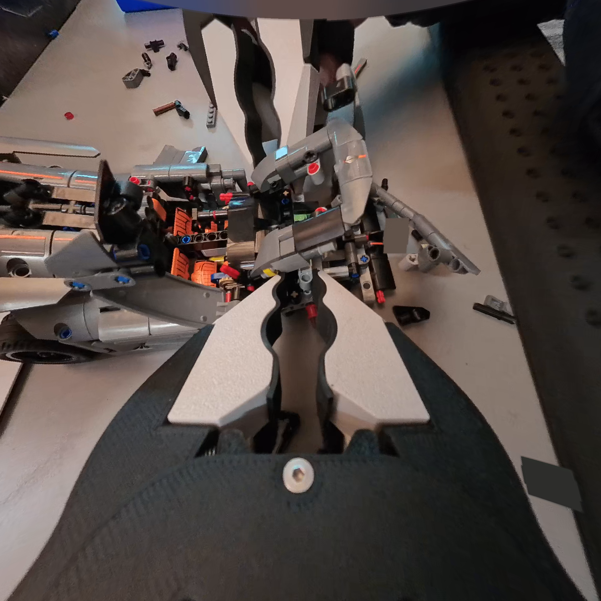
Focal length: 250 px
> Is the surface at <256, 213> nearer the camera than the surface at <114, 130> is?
yes
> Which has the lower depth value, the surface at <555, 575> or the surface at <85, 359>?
the surface at <555, 575>
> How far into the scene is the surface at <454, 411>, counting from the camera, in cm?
6.5 cm
